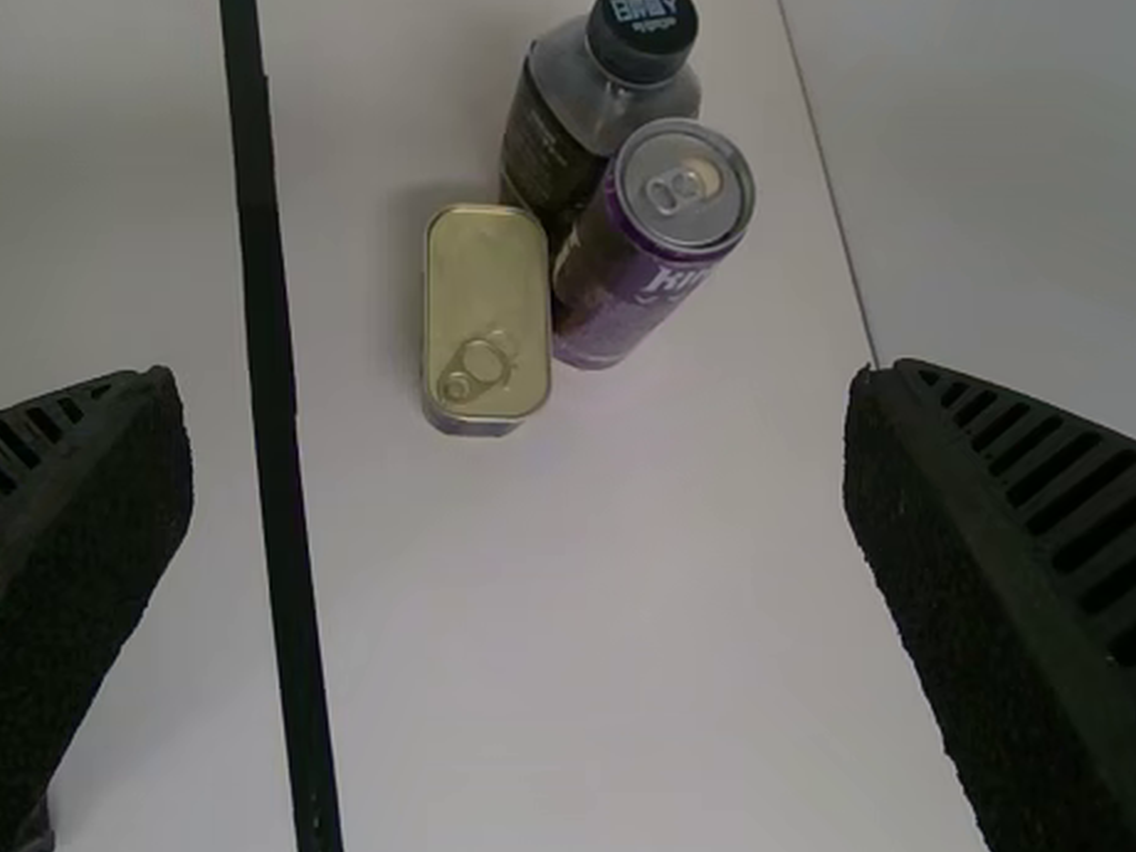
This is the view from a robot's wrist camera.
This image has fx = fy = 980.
Edge to edge, the tin at (485, 297) spans 0.056 metres.
The actual distance between the bottle at (601, 100) and the can at (650, 248) is close to 0.069 metres.
The longest measurement of the tin at (485, 297) is around 0.100 metres.
Checking the can at (650, 248) against the tin at (485, 297), the farther from the camera turns out to be the tin.
